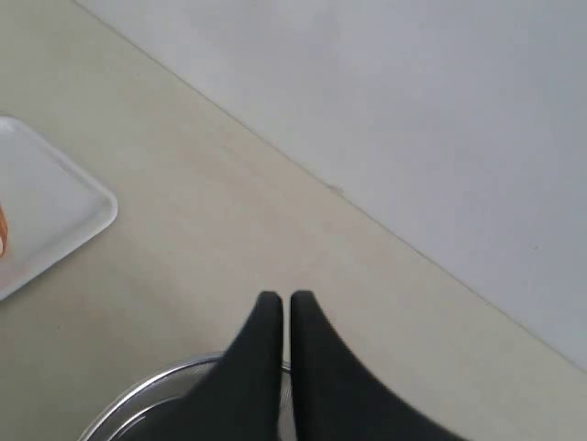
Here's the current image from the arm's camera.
How far to the side of the end effector does the white tray located at [55, 216] lie? Answer: Approximately 20.4 centimeters to the left.
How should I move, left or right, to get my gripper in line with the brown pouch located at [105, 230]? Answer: I can't see the brown pouch here.
